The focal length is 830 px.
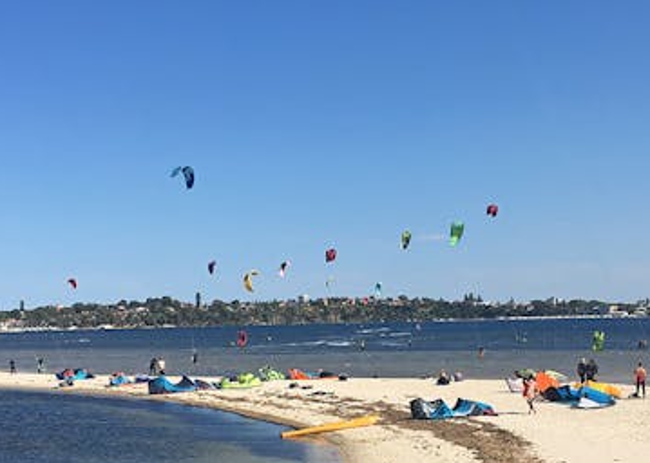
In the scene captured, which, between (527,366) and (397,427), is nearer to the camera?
(397,427)

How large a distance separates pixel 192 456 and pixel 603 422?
13187 mm

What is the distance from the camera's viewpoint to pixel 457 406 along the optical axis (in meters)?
30.3

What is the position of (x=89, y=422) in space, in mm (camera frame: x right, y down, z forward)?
(-10406, 8496, 36198)

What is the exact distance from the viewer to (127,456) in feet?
85.3

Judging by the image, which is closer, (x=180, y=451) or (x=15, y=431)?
(x=180, y=451)

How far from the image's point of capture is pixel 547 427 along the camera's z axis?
84.7 ft

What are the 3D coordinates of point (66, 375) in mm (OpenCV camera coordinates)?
(-17897, 10046, 56900)

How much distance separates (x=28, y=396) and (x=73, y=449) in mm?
24837

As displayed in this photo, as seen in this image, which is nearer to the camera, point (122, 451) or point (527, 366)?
point (122, 451)

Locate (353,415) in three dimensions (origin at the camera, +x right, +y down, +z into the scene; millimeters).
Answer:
(1153, 7399, 32773)

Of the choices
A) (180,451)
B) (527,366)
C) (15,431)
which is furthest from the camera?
(527,366)

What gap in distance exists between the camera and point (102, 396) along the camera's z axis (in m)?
48.3

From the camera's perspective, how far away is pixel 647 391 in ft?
117

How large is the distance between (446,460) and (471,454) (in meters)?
0.93

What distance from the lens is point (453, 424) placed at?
28.7m

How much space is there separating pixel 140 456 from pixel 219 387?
68.7 ft

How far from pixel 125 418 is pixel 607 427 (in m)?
21.5

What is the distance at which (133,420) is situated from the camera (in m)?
36.2

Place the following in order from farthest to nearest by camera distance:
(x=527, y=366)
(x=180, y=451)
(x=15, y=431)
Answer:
(x=527, y=366) → (x=15, y=431) → (x=180, y=451)

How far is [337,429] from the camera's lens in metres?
29.5

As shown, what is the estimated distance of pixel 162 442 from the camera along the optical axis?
94.8 ft

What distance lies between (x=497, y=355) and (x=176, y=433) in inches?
2045
